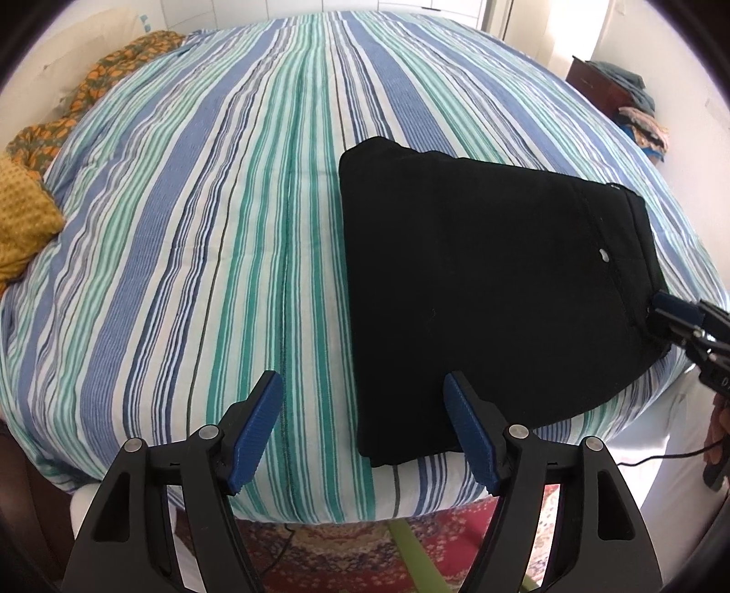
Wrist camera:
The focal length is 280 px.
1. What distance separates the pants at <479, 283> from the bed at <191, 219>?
About 25.5 cm.
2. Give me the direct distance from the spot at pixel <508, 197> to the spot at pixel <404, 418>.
About 17.0 cm.
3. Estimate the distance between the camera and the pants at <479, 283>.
About 15.1 cm.
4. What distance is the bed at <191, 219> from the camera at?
About 22.9 cm.
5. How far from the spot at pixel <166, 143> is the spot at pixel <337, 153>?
About 26.9 cm.
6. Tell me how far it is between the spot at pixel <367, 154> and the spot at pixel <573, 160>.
About 33.4 cm.
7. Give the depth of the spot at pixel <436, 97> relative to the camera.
About 33.4 cm.
